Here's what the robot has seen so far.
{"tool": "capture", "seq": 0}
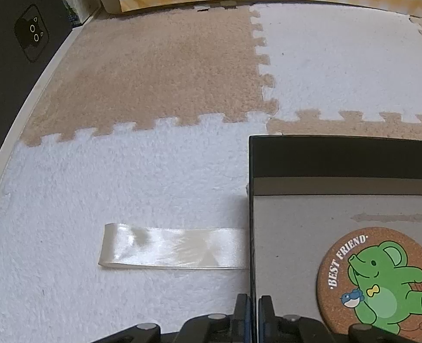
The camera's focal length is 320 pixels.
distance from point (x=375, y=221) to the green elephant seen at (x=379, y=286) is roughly 5.7 centimeters
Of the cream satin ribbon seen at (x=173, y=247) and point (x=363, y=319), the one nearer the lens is point (x=363, y=319).
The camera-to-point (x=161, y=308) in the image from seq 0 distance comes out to 21.2 centimeters.
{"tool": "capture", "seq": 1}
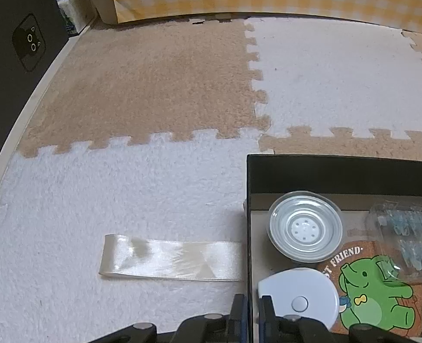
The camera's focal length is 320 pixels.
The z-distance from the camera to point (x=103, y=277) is 24.0 centimeters.
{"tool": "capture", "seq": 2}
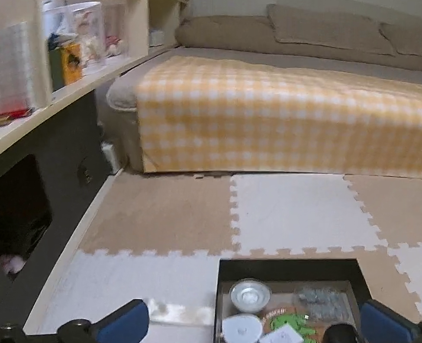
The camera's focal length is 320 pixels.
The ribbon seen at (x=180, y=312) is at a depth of 42.3 centimeters.
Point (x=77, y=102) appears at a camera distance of 63.2 centimeters.
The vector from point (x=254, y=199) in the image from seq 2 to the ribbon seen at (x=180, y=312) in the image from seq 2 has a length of 33.3 centimeters.
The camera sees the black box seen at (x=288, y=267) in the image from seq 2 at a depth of 42.8 centimeters.
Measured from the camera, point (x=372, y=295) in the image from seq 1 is 20.1 centimeters away.
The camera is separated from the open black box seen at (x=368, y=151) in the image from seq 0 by 21.1 centimeters.
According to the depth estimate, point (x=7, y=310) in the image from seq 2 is 36.5 centimeters from the camera.
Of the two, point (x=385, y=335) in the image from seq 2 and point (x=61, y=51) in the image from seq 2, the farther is point (x=61, y=51) in the image from seq 2.
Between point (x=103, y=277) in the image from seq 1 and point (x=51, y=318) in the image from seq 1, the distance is 5.8 centimeters.
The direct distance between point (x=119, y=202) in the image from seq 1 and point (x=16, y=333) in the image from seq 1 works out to 15.1 centimeters.
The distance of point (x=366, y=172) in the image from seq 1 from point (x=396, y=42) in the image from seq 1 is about 38.2 centimeters.
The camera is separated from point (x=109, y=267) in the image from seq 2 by 51.4 centimeters.
